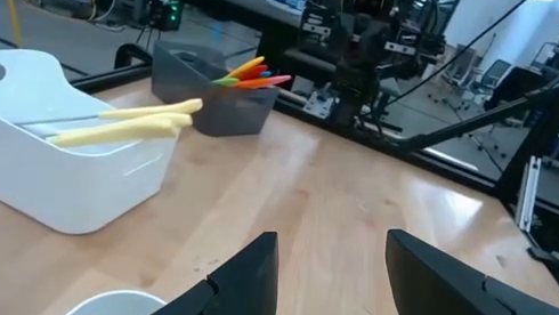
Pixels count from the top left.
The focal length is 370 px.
How much distance separates the camera from the point at (275, 21)? Roughly is fine.
1060 mm.

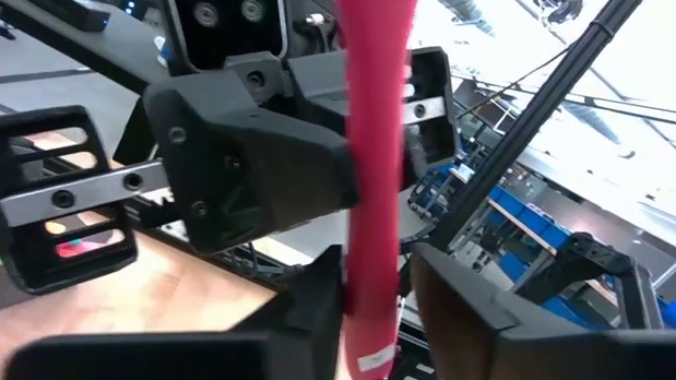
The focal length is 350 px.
How much distance separates the camera from the point at (391, 174)? Roughly is fine.
71 mm.

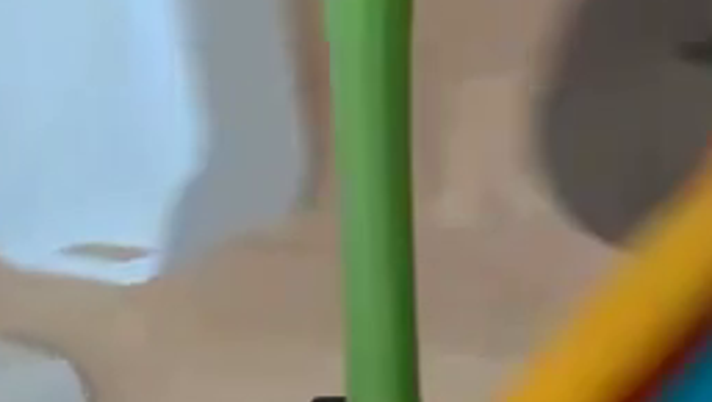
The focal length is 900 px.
How much distance separates the camera from the point at (153, 248)? Roughly is fine.
307 mm.

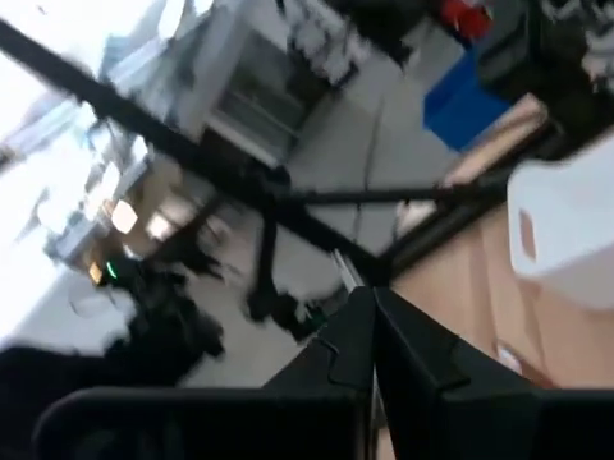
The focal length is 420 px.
How much distance separates the camera from the point at (247, 93)? Roughly is fine.
4950 mm.

